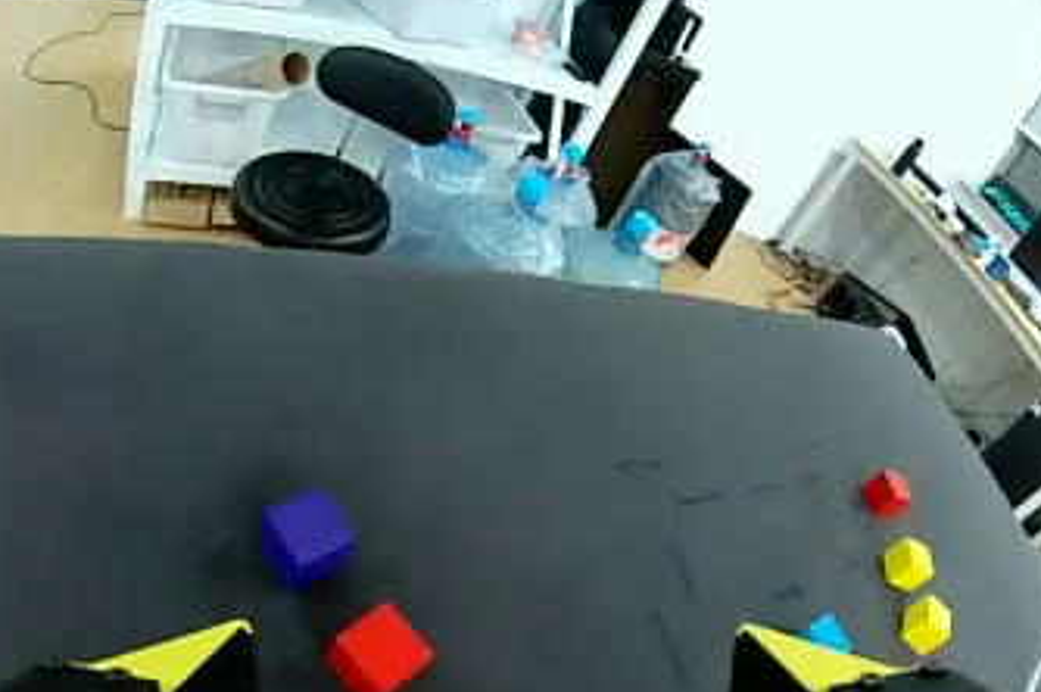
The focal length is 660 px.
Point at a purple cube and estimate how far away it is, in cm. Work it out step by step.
Position in the image: (307, 534)
Opposite edges: (293, 500), (323, 576)
Span in the image = sqrt((323 - 293)^2 + (576 - 500)^2) = 82 px
Actual span ≈ 3.5 cm
Distance from the camera = focal length * actual span / span in the image = 660 * 3.5 / 82 = 28.2 cm
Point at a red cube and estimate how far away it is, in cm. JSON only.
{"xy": [381, 653], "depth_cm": 24.8}
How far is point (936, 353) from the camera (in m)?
2.667
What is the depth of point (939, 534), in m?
0.542
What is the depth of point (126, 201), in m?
1.381
